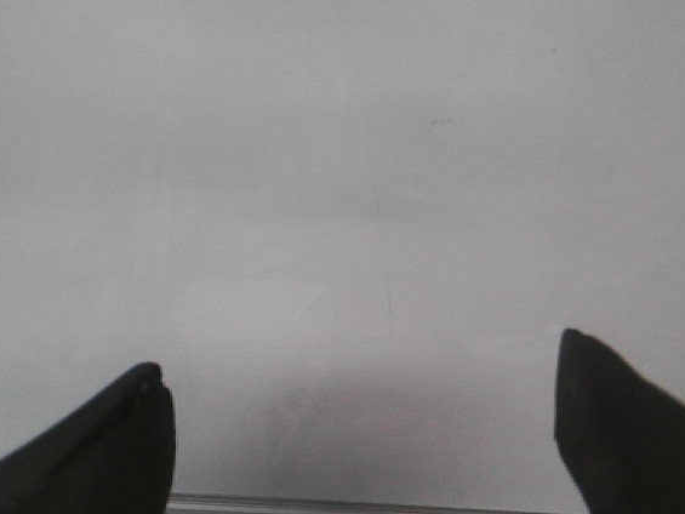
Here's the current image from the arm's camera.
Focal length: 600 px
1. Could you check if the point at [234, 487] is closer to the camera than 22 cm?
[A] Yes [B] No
B
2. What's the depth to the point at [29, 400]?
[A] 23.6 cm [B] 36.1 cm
B
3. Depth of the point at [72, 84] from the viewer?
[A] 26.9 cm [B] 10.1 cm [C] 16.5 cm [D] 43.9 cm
A
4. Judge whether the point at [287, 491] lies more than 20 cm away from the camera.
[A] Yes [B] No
A
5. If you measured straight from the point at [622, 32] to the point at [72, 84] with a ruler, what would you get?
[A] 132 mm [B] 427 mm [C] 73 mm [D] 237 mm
D
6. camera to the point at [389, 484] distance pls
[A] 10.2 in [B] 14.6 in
B
